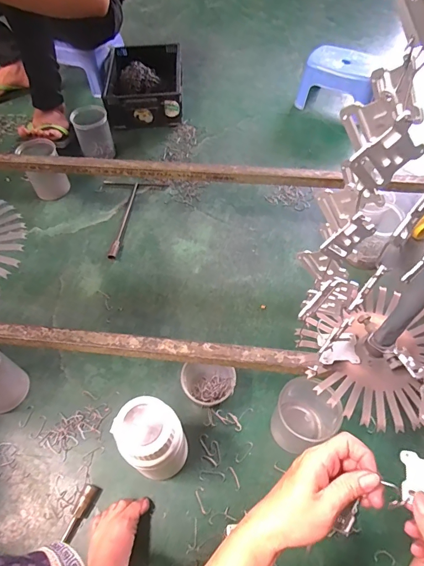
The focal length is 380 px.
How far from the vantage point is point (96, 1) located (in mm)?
1018

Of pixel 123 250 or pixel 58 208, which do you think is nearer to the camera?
pixel 123 250

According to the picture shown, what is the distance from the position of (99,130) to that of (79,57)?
19.31 inches

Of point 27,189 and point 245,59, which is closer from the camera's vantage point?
point 27,189

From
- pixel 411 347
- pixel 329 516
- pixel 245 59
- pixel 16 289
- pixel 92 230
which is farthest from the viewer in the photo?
pixel 245 59

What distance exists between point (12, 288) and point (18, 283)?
1.7cm

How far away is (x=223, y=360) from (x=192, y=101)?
1114 mm

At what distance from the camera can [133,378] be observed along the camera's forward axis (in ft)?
2.525

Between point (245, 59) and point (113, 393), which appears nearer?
point (113, 393)

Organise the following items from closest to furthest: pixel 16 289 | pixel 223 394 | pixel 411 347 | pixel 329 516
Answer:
pixel 329 516, pixel 411 347, pixel 223 394, pixel 16 289

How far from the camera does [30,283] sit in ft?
2.986

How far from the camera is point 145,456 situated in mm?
522

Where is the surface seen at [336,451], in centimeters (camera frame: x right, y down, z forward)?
(11.2, 15.2, 33.6)

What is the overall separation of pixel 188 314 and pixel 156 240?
0.248 meters

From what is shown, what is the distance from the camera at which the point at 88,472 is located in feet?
2.226

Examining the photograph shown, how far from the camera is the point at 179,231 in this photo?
1012mm

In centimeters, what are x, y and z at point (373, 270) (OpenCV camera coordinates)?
(39.9, -3.2, 93.2)

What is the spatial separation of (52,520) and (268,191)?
92.5 centimetres

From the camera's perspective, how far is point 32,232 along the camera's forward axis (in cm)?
100.5

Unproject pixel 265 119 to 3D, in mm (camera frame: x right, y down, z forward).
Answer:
(184, -563, 1308)

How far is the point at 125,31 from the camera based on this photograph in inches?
67.13

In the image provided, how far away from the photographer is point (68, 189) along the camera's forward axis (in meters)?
1.136

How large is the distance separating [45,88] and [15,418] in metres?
0.981
